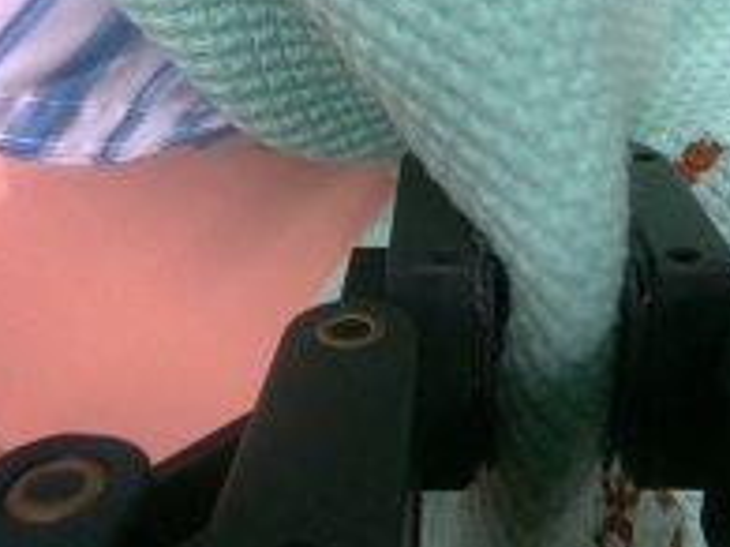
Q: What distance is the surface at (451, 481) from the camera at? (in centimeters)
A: Around 9 centimeters.
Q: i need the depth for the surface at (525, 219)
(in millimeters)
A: Around 80 millimeters.
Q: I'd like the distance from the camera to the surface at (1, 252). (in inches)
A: Around 6 inches.
